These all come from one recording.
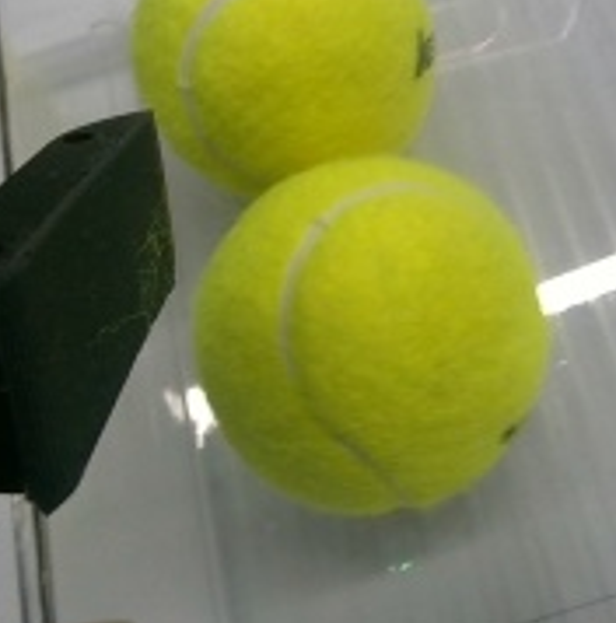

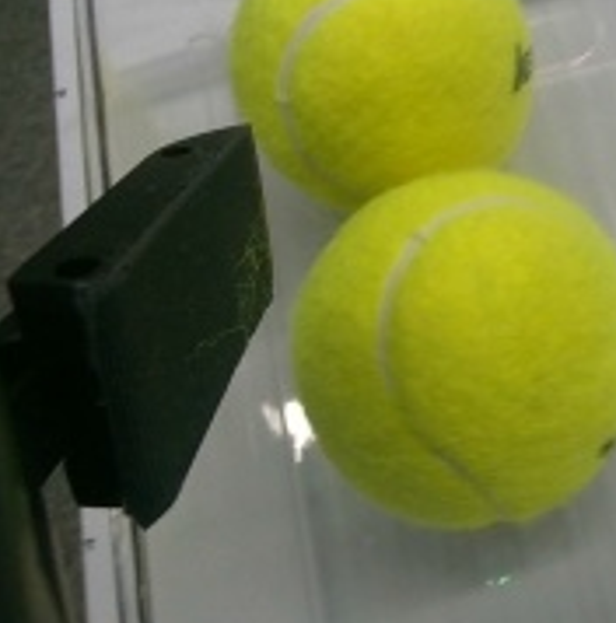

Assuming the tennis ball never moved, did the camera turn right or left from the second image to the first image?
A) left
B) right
B
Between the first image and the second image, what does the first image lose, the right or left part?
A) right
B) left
B
